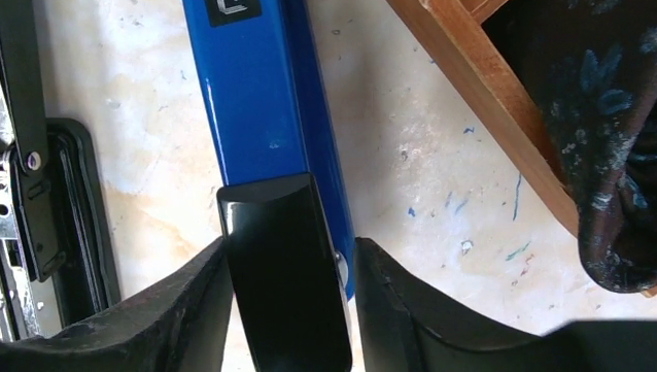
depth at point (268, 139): 5 inches
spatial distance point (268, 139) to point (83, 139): 3 inches
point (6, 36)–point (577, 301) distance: 9 inches
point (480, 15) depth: 4 inches
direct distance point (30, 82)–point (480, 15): 5 inches
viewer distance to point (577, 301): 7 inches
